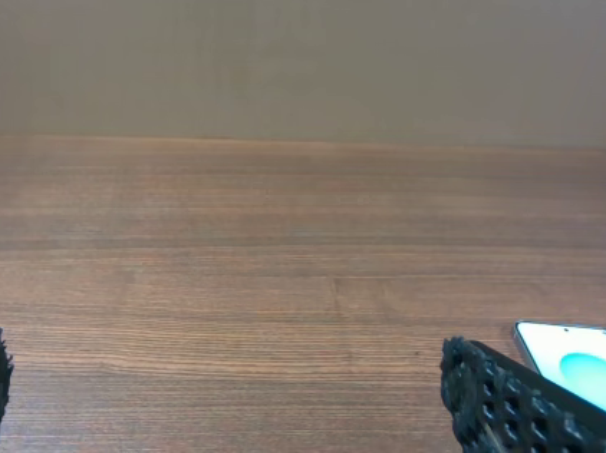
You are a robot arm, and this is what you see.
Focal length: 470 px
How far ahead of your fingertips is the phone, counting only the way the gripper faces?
160 millimeters
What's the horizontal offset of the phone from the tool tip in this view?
right: 232 millimeters
